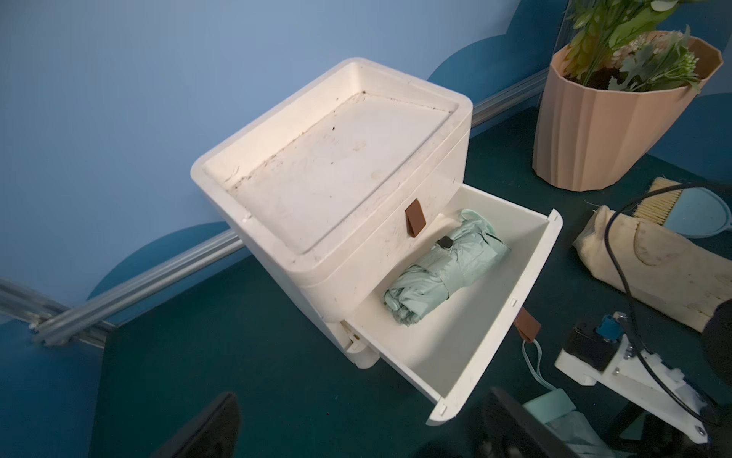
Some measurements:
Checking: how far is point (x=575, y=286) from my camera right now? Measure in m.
0.393 meters

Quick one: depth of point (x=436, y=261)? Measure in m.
0.307 meters

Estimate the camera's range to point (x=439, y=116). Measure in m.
0.298 meters

